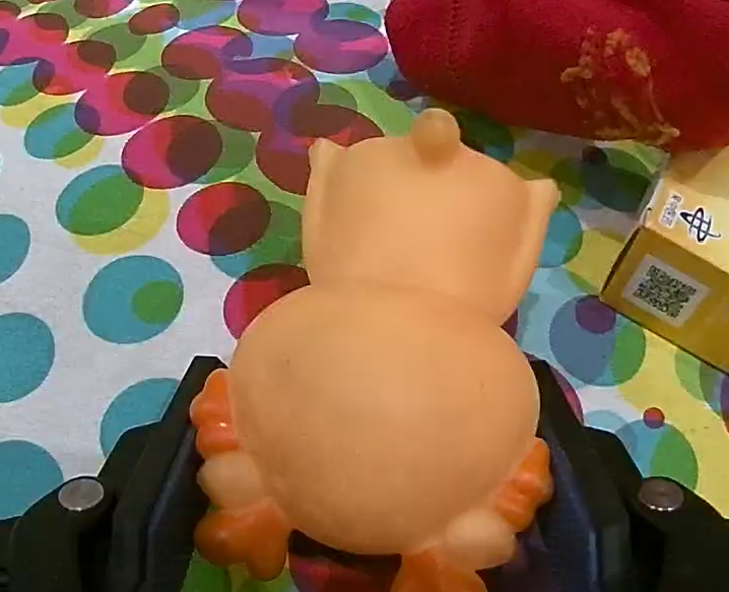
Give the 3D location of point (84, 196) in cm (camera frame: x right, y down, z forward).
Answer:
(-7.6, -2.5, 15.6)

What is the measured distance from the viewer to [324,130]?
17.2 centimetres

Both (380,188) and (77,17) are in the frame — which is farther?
(77,17)

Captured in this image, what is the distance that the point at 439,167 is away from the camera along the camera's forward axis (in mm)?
101

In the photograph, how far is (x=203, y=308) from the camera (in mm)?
141

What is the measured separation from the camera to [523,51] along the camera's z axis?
0.132 metres

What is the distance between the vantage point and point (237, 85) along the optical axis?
181 millimetres

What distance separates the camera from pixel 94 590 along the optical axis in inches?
2.62

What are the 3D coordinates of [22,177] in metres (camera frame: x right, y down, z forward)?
(-0.098, -0.031, 0.158)

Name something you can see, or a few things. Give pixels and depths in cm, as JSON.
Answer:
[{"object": "orange rubber toy", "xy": [388, 389], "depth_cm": 8.5}, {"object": "red knitted hat", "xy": [586, 49], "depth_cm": 12.1}]

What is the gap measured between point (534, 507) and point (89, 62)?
187mm

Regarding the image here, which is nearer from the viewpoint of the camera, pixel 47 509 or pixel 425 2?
pixel 47 509

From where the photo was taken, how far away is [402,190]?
0.101 metres

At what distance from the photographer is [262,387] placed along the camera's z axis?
3.61 inches

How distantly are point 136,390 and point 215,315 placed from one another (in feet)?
0.083

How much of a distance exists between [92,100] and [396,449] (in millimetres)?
151

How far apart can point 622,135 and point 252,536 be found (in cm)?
11.5

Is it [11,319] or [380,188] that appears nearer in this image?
[380,188]
